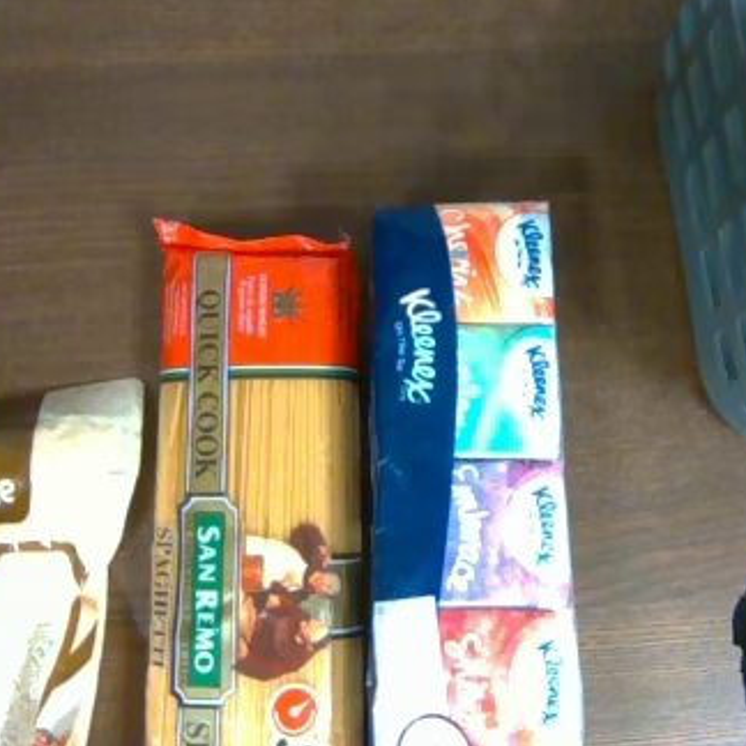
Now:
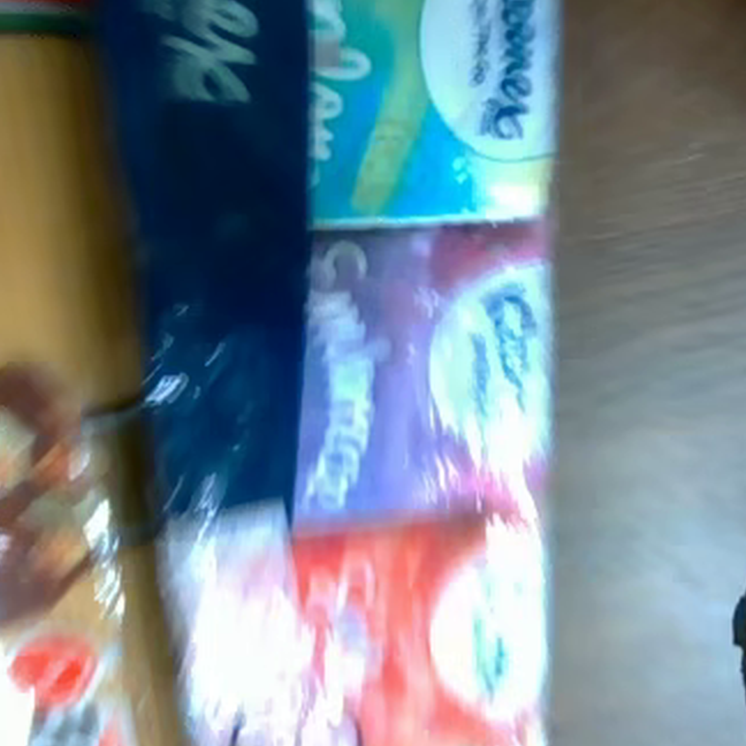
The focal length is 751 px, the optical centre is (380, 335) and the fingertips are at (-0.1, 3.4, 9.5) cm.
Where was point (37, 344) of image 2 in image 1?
[316, 517]
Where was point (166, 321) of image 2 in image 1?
[385, 493]
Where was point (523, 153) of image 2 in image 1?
[545, 428]
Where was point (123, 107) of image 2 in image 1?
[377, 406]
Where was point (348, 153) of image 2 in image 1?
[472, 425]
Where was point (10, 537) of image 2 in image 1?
[286, 620]
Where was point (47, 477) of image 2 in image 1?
[312, 587]
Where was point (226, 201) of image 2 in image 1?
[418, 441]
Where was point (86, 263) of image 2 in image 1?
[342, 480]
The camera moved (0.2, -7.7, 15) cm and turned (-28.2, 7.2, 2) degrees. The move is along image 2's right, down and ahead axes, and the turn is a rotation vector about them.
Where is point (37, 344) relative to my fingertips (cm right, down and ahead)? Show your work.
Same point in image 1: (316, 517)
Lens distortion: small
Without the rotation = (316, 517) rotated by (28.2, -7.2, -2) degrees = (217, 143)
Shift in y = 143 - 344 = -201 px
Pixels from centre = 143 - 335 = -192 px
Depth = (focal length * move down - pixels from centre * move ahead) / shift = (751 * (-7.7) - (-192) * 15) / (-201) = (-5782.7 - (-2880)) / (-201) = -2902.7 / (-201) = 14.4 cm
Right of the camera = (x - centre x) * depth / focal length = (37 - 380) * 14.4 / 751 = -6.6 cm
Down from the camera = (y - centre y) * depth / focal length = (344 - 335) * 14.4 / 751 = 0.2 cm
Offset = (right, down, depth) - fingertips = (-6.6, 0.2, 14.4) - (-0.1, 3.4, 9.5) = (-6.5, -3.2, 4.9) cm
Between the fingers? no
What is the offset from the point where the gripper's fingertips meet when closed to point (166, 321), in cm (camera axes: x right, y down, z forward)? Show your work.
Same point in image 1: (385, 493)
Lens distortion: small
Without the rotation = (385, 493) rotated by (28.2, -7.2, -2) degrees = (286, 116)
Shift in y = 116 - 321 = -205 px
Pixels from centre = 116 - 335 = -219 px
Depth = (focal length * move down - pixels from centre * move ahead) / shift = (751 * (-7.7) - (-219) * 15) / (-205) = (-5782.7 - (-3285)) / (-205) = -2497.7 / (-205) = 12.2 cm
Right of the camera = (x - centre x) * depth / focal length = (166 - 380) * 12.2 / 751 = -3.5 cm
Down from the camera = (y - centre y) * depth / focal length = (321 - 335) * 12.2 / 751 = -0.2 cm
Offset = (right, down, depth) - fingertips = (-3.5, -0.2, 12.2) - (-0.1, 3.4, 9.5) = (-3.4, -3.6, 2.7) cm
Between the fingers? no
